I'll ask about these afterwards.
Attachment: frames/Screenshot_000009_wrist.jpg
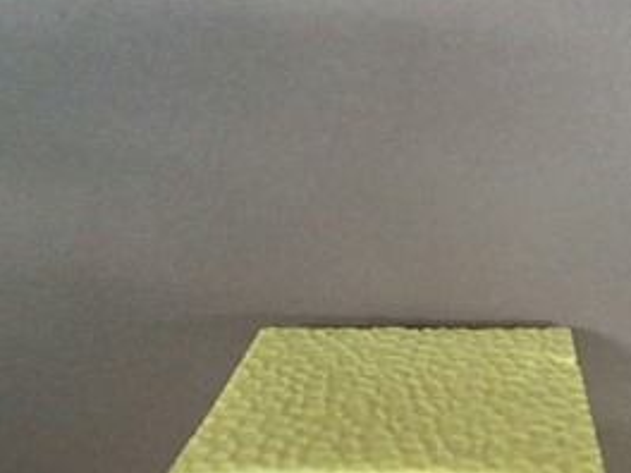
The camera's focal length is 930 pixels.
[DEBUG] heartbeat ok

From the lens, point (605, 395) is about 18.0 cm away.
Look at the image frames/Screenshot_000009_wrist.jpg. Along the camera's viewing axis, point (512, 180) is 17.5 cm out.
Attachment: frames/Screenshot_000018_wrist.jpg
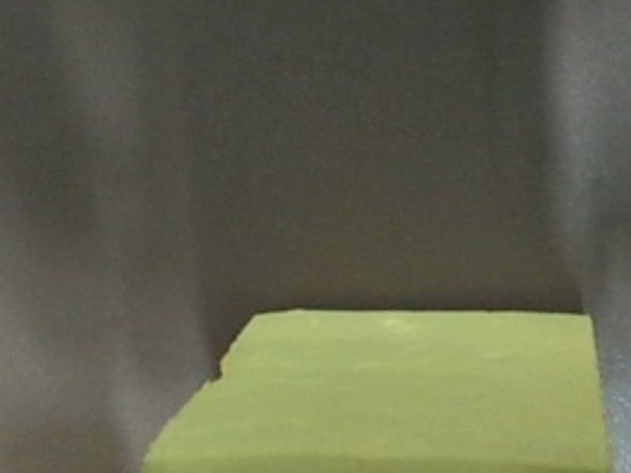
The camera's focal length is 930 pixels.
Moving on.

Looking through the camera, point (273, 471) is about 11.9 cm away.
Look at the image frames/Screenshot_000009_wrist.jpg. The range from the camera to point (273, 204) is 18.9 cm.
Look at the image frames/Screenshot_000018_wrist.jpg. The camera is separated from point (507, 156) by 17.0 cm.
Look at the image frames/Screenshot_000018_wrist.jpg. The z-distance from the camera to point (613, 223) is 16.8 cm.
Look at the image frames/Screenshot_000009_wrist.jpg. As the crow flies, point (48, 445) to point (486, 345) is 10.4 cm.
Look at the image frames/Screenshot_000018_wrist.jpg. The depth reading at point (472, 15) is 16.6 cm.
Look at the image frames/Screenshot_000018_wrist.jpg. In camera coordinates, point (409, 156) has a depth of 17.4 cm.
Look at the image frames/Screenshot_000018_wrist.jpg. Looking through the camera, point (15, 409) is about 20.2 cm away.
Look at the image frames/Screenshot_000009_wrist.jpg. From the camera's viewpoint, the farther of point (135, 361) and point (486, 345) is point (135, 361).
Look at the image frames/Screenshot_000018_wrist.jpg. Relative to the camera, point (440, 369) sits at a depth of 14.3 cm.
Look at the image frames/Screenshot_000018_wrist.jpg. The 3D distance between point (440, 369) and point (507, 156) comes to 4.8 cm.
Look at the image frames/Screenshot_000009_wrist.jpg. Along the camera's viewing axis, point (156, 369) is 20.6 cm out.
